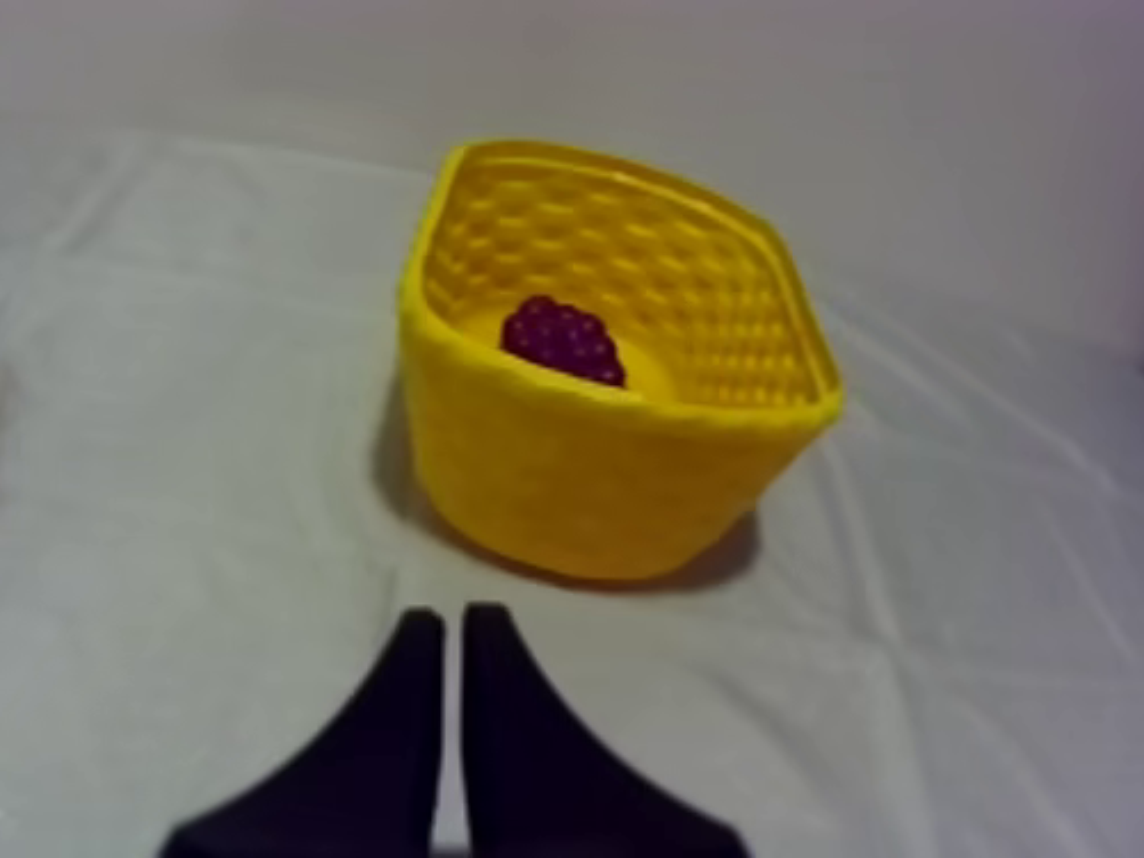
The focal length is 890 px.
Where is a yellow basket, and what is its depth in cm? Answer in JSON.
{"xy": [594, 478], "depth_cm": 31.8}
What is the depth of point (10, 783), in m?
0.245
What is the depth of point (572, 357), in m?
0.409
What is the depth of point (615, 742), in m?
0.310
